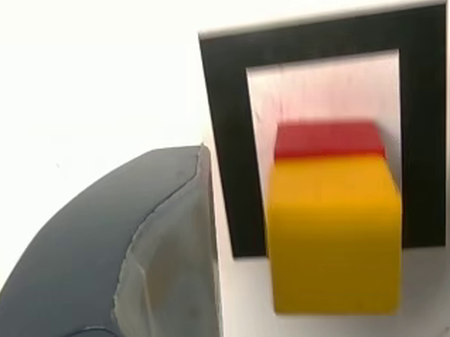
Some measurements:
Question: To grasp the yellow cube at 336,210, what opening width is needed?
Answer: I'd say 1.6 in.

